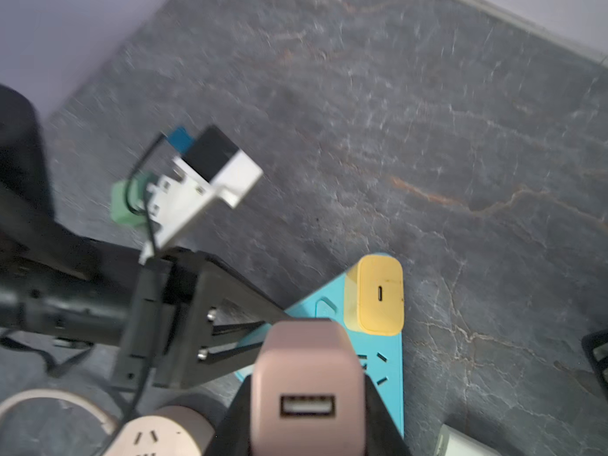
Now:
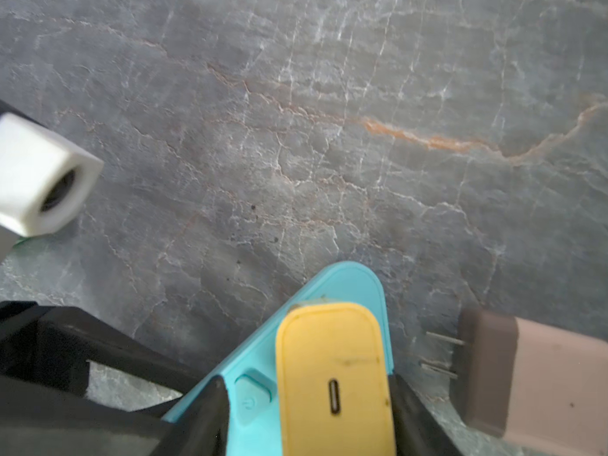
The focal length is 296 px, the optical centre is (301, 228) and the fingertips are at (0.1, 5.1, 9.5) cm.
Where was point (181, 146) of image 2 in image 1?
[273, 175]
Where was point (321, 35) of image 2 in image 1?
[370, 124]
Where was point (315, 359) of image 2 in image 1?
[374, 276]
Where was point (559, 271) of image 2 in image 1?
[495, 278]
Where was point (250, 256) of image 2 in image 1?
[312, 248]
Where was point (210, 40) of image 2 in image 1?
[298, 113]
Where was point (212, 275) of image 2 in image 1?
[286, 257]
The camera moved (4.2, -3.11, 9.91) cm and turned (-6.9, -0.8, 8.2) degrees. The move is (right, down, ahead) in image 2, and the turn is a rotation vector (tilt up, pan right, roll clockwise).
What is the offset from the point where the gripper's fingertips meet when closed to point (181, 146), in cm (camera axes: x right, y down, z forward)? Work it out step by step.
Match in image 1: (273, 175)
Lens distortion: small
With the camera's turn undone = (273, 175) rotated by (6.9, 0.8, -8.2) degrees = (266, 142)
Disparity in x = 266 - 181 = 85 px
Pixels from centre = 266 - 301 = -35 px
Depth = (focal length × move right - pixels from centre × move ahead) / disparity = (296 × 4.2 - (-35) × 9.91) / 85 = (1243.2 - (-346.85)) / 85 = 1590.05 / 85 = 18.7 cm
Right of the camera ≈ -7.6 cm
Down from the camera ≈ -4.8 cm
Offset = (right, down, depth) - fingertips = (-7.6, -4.8, 18.7) - (0.1, 5.1, 9.5) = (-7.7, -9.9, 9.2) cm
Between the fingers? no
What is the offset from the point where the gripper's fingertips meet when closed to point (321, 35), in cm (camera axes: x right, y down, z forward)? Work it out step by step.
Match in image 1: (370, 124)
Lens distortion: small
With the camera's turn undone = (370, 124) rotated by (6.9, 0.8, -8.2) degrees = (359, 72)
Disparity in x = 359 - 321 = 38 px
Pixels from centre = 359 - 301 = 58 px
Depth = (focal length × move right - pixels from centre × move ahead) / disparity = (296 × 4.2 - 58 × 9.91) / 38 = (1243.2 - 574.78) / 38 = 668.42 / 38 = 17.6 cm
Right of the camera ≈ 1.2 cm
Down from the camera ≈ -10.7 cm
Offset = (right, down, depth) - fingertips = (1.2, -10.7, 17.6) - (0.1, 5.1, 9.5) = (1.1, -15.8, 8.1) cm
Between the fingers? no
